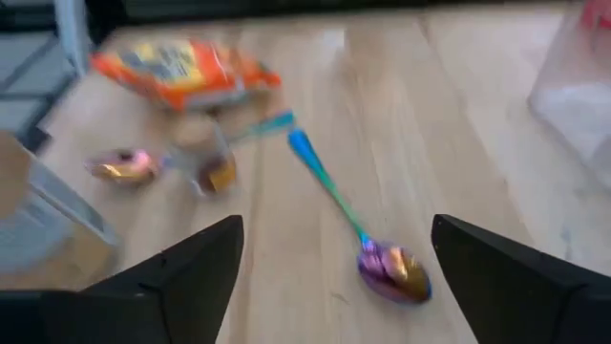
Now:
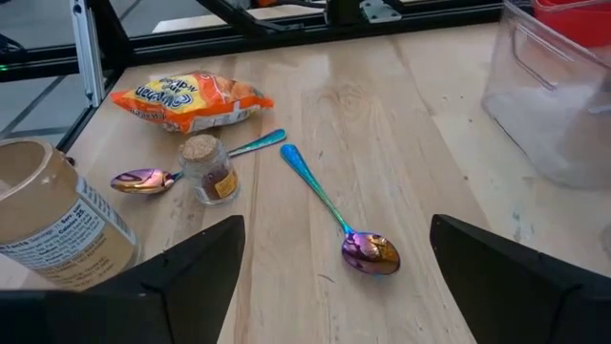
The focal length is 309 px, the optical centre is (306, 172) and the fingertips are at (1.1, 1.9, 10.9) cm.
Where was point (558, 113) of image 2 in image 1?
out of view
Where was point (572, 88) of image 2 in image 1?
out of view
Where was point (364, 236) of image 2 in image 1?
[387, 251]
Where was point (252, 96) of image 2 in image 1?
[258, 72]
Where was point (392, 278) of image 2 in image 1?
[421, 310]
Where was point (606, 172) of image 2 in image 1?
out of view
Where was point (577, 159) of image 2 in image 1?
out of view
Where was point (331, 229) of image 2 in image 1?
[345, 237]
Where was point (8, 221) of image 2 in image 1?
out of view
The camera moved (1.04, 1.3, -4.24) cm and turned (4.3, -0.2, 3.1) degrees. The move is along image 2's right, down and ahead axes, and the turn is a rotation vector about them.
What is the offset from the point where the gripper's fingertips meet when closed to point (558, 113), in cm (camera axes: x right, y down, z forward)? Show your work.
In image 1: out of view, so can't triangulate
Depth by eye ≈ 24.2 cm
Right of the camera ≈ 20.0 cm
Down from the camera ≈ -4.7 cm
Offset = (right, down, depth) - fingertips = (20.0, -4.7, 24.2) - (1.1, 1.9, 10.9) = (18.9, -6.6, 13.3) cm
Would the fingertips close on that exact spot? no
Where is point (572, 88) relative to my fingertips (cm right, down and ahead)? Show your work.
In image 1: out of view, so can't triangulate
Depth by eye ≈ 22.2 cm
Right of the camera ≈ 19.4 cm
Down from the camera ≈ -6.2 cm
Offset = (right, down, depth) - fingertips = (19.4, -6.2, 22.2) - (1.1, 1.9, 10.9) = (18.3, -8.1, 11.3) cm
Would the fingertips close on that exact spot? no
